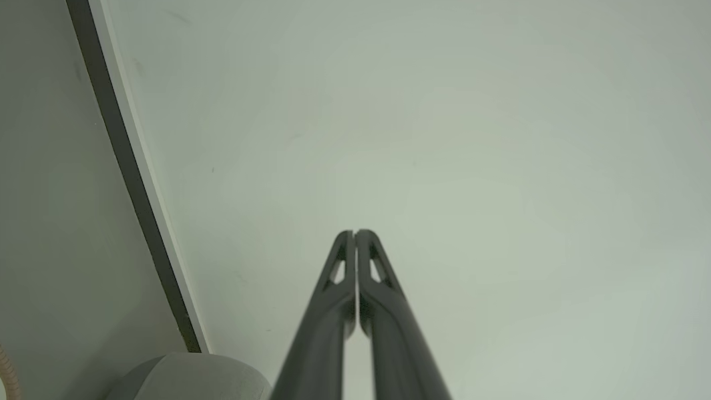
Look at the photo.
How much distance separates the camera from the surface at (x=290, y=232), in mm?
roughly 706 mm
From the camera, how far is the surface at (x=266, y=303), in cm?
roughly 84 cm
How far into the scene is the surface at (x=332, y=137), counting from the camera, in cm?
roughly 58 cm
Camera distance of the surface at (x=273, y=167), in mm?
roughly 623 mm
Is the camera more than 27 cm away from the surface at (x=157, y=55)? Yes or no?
yes
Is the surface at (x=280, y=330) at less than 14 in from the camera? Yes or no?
no
